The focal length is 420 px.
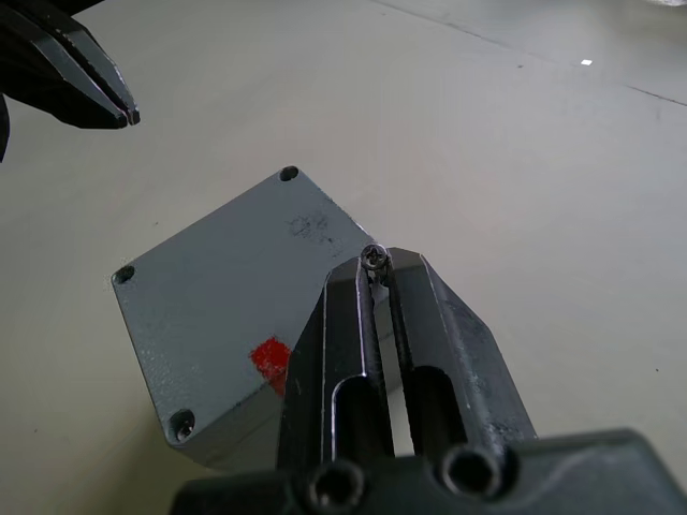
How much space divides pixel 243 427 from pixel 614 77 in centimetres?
26.7

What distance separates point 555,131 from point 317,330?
191 millimetres

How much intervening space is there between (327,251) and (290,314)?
0.072ft

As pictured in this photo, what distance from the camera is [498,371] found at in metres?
0.065

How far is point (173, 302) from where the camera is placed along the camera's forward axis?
120 millimetres

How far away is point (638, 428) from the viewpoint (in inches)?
4.91

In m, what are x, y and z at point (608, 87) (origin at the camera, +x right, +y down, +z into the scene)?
(0.149, -0.094, 0.232)

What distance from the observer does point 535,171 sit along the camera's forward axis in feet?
0.657

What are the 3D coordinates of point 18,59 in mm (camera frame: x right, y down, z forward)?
(-95, -57, 121)

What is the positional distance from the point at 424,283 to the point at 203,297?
0.222ft

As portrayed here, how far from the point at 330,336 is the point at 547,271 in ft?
0.387

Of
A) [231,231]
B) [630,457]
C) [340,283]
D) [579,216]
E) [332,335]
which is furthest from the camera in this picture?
[579,216]

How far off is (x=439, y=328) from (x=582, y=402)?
0.310ft

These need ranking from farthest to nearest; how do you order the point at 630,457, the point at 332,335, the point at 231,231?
the point at 231,231 → the point at 332,335 → the point at 630,457

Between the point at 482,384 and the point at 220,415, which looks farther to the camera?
the point at 220,415

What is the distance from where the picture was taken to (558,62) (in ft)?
0.834

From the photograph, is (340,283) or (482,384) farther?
(340,283)

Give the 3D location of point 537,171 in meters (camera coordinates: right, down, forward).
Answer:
(0.093, -0.040, 0.200)

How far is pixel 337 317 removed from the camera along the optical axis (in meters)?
0.088

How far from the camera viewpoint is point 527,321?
0.500ft

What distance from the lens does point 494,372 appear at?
0.210 feet

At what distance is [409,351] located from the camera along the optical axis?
0.066 meters

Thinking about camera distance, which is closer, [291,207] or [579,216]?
[291,207]
